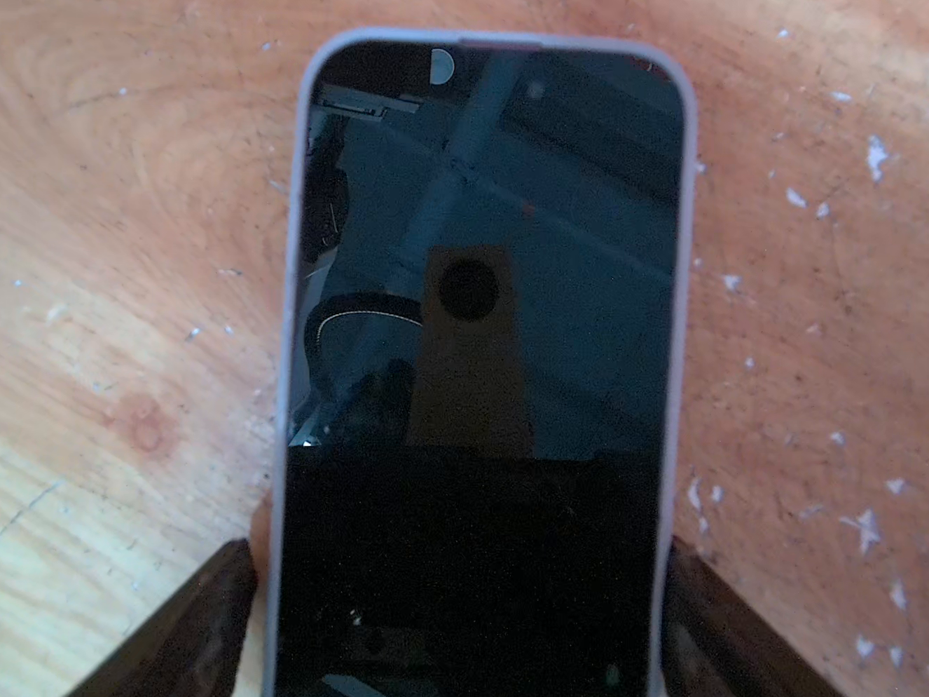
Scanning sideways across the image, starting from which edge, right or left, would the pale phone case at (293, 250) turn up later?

right

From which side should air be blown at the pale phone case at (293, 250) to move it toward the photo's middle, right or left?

left

